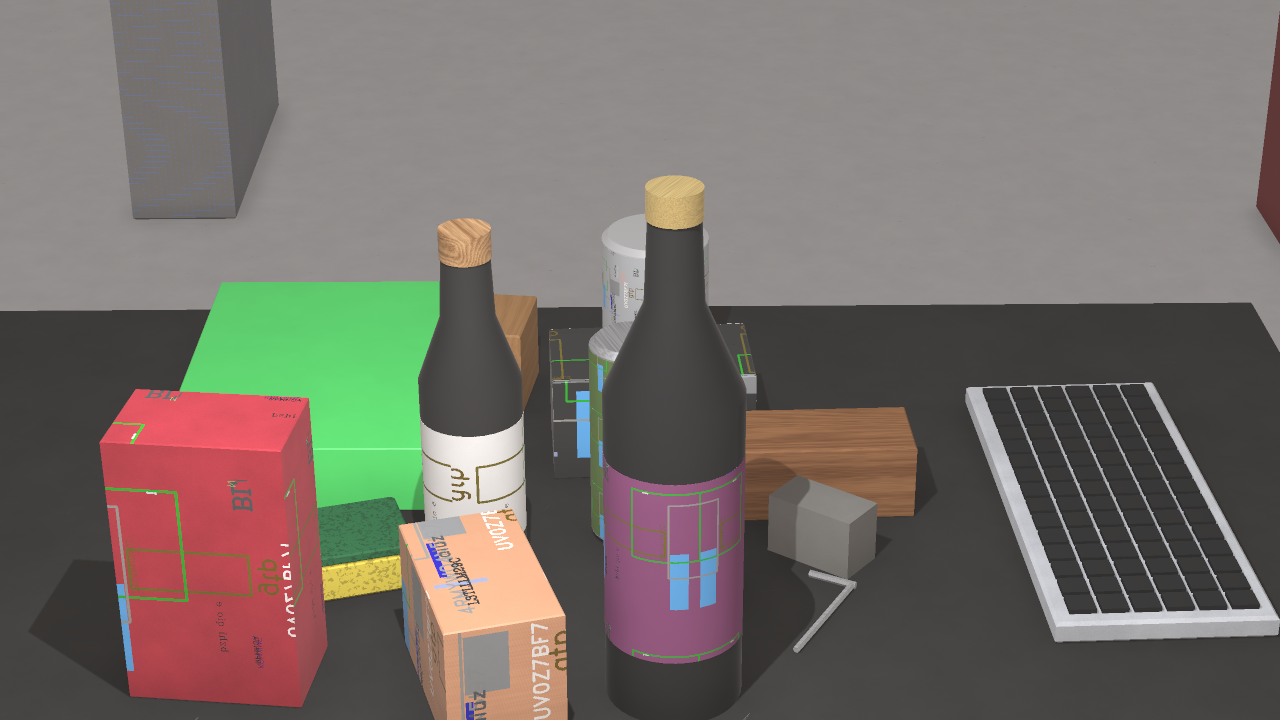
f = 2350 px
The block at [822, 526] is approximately 7 cm in width.
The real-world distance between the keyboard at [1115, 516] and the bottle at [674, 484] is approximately 36 cm.
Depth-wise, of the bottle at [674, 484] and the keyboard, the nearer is the bottle.
